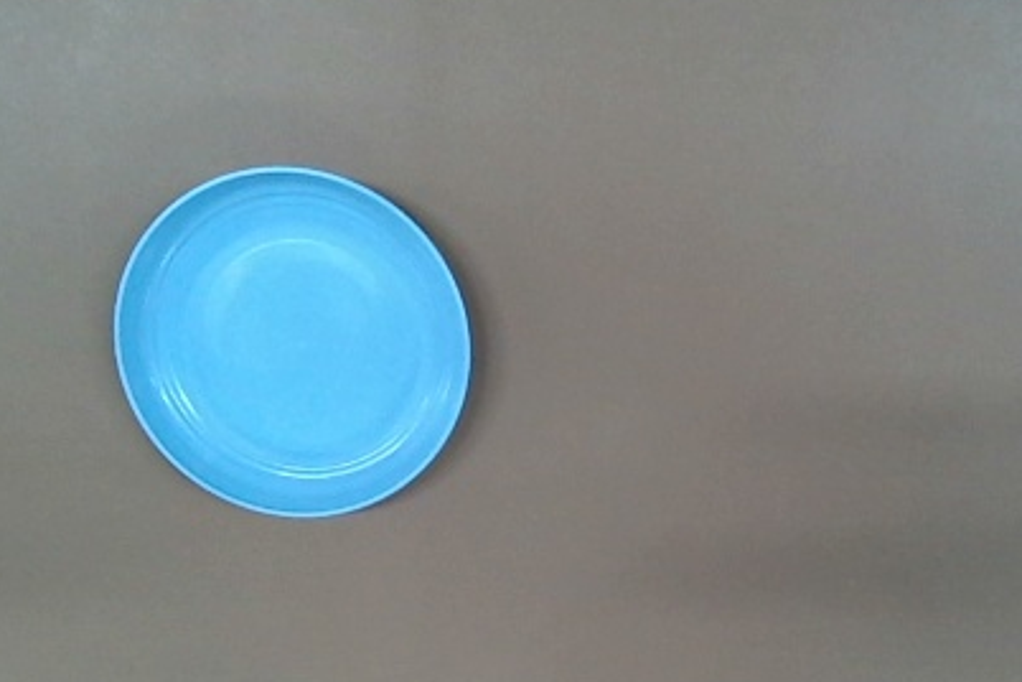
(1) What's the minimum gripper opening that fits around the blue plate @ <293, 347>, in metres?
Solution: 0.198 m.
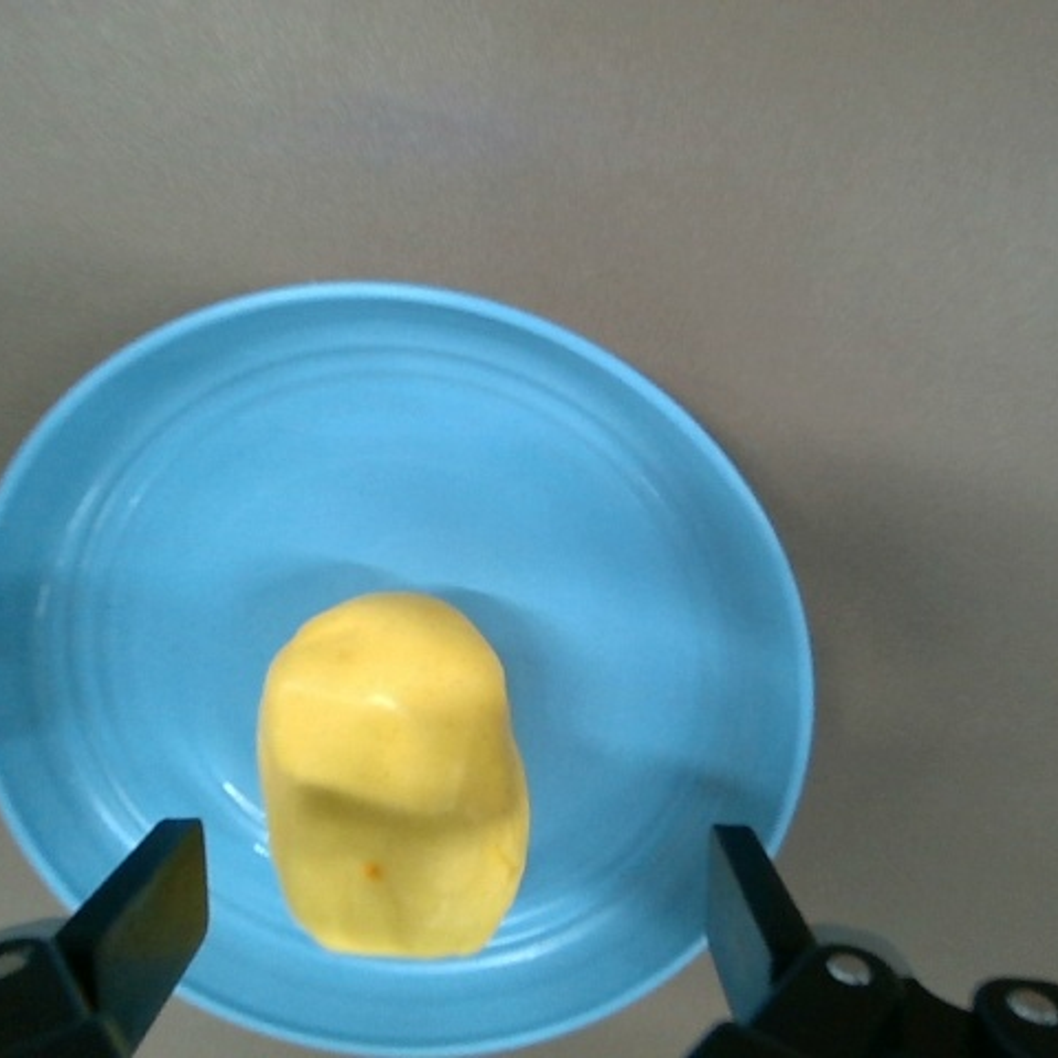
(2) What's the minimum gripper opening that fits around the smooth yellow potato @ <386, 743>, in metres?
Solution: 0.055 m.
